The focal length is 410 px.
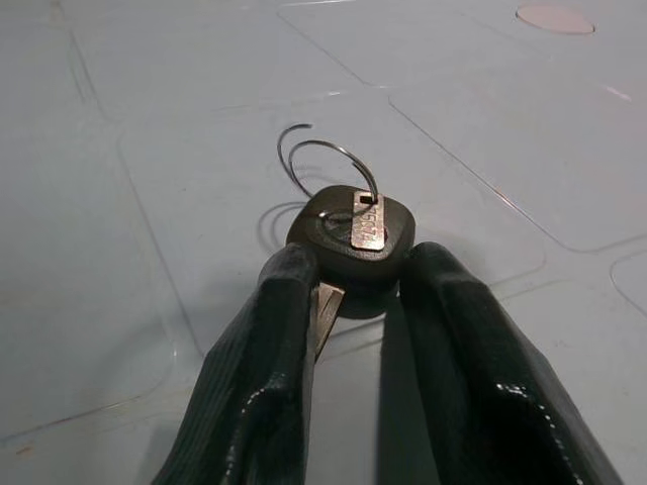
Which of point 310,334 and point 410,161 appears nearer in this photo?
point 310,334

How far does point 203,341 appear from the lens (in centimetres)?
9.4

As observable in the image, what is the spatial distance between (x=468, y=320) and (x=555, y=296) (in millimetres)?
53

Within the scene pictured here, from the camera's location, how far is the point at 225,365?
0.07 meters

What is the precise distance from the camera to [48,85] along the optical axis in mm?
169

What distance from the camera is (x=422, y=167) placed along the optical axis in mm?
143

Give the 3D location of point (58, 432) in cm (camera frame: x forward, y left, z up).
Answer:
(8.1, 5.2, -3.9)

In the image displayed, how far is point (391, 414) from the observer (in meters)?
0.09

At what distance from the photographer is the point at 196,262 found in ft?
0.36

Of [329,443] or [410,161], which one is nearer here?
[329,443]

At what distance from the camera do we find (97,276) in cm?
10.6

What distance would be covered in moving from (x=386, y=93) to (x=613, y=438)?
0.14 metres

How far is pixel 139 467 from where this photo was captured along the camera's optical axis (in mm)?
77

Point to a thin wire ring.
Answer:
(373, 182)

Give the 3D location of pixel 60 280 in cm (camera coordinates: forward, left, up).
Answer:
(10.5, 6.7, -1.2)

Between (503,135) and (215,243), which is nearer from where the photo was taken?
(215,243)

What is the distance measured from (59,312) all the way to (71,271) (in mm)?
13

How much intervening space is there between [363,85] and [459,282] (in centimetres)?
12.6
